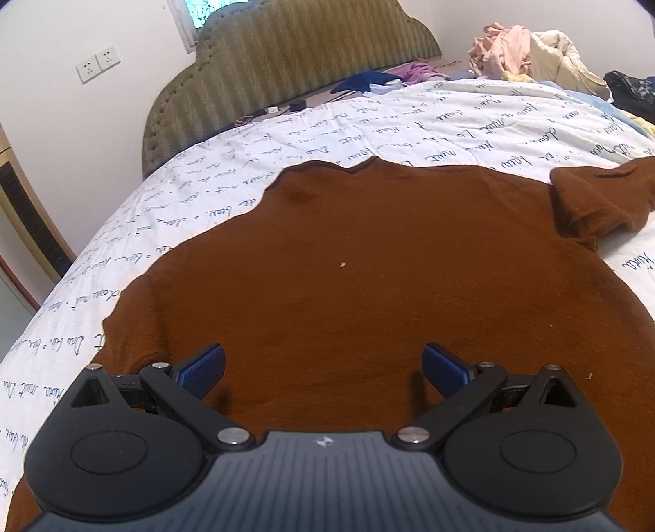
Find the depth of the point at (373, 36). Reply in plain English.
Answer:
137.8 cm.
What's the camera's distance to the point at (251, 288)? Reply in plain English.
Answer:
Depth: 24.4 cm.
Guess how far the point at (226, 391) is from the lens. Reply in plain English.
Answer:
The depth is 18.0 cm.
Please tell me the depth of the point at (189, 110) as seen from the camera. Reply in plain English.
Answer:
About 101.5 cm.
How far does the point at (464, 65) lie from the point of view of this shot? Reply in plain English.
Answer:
It's roughly 129.0 cm from the lens.
